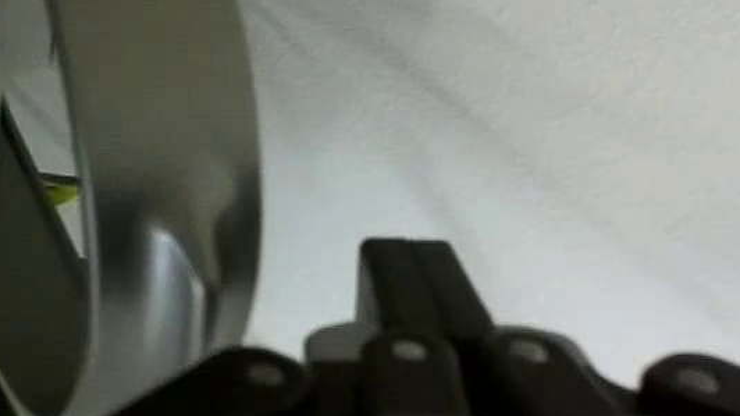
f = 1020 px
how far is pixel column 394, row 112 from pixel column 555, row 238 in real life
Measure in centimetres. about 13.6 centimetres
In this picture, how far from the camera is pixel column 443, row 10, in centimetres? about 63.3 centimetres
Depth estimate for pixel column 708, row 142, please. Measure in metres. about 0.545 metres
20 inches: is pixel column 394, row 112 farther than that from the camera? yes
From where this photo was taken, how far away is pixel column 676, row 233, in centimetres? about 57.0 centimetres
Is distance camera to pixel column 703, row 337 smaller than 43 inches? yes
